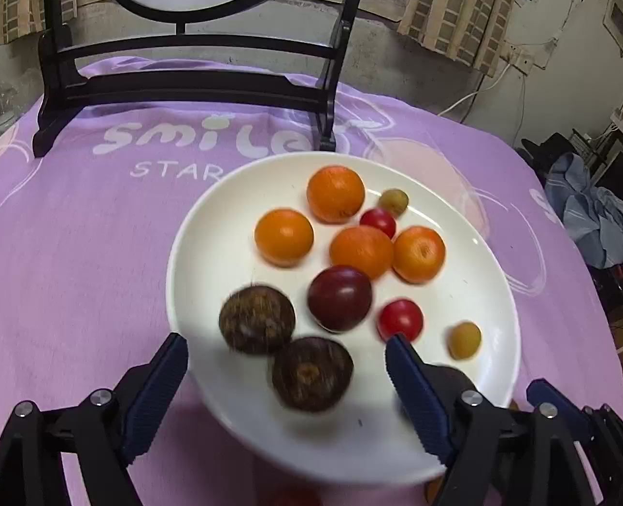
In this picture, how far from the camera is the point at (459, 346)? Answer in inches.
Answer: 7.1 in
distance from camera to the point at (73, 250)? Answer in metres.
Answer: 0.170 m
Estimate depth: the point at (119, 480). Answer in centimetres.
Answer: 3.8 cm
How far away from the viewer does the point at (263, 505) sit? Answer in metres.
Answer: 0.114 m
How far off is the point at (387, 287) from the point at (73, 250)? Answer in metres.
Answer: 0.241 m
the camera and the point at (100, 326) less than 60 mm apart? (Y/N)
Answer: N
